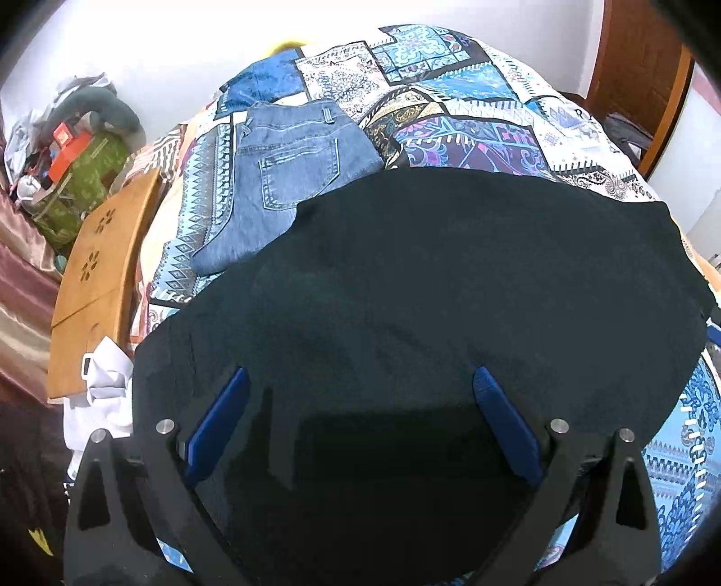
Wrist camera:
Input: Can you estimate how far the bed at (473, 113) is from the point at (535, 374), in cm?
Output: 29.0
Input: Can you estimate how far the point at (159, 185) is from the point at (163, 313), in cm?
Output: 44.8
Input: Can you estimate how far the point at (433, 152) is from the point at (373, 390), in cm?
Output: 20.7
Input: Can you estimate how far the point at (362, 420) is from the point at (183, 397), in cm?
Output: 14.6
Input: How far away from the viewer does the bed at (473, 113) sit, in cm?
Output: 25.6
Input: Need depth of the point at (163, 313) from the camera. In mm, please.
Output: 247
